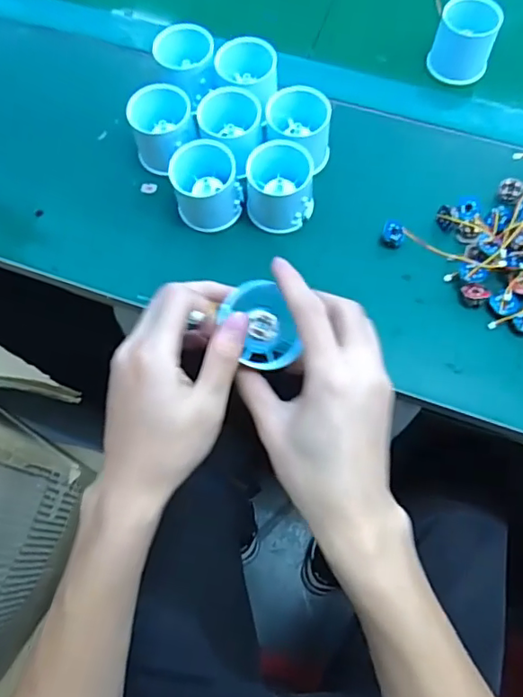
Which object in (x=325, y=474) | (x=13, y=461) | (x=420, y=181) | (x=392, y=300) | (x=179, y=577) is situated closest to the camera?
(x=325, y=474)

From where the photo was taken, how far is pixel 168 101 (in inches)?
18.27

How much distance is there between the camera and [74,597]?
0.305 meters

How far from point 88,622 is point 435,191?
420 millimetres

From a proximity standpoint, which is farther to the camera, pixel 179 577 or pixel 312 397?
pixel 179 577

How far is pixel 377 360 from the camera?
1.021 ft

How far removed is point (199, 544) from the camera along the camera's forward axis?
56.1 centimetres

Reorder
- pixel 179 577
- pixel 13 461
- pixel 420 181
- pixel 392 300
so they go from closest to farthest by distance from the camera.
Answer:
pixel 13 461, pixel 392 300, pixel 420 181, pixel 179 577

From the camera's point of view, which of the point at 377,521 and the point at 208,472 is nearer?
the point at 377,521

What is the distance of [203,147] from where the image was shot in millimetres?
445

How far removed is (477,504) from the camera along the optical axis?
594 mm

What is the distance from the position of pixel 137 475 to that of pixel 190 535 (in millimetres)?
280

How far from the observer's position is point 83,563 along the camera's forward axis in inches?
12.17

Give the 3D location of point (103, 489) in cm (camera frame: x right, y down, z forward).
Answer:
(-9.1, 8.1, 31.5)

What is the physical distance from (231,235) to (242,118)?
10.3 centimetres

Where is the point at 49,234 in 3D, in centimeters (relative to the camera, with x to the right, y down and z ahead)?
(-18.4, -9.9, 47.6)

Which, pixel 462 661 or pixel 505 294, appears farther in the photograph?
pixel 505 294

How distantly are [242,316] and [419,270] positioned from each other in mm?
196

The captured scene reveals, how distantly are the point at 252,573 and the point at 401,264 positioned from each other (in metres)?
0.716

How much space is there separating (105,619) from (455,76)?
53.8 cm

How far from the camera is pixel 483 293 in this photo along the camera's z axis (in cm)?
42.1

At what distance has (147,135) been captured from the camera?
0.451 meters

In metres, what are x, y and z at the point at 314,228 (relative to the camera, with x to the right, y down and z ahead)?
(0.044, -0.101, 0.462)
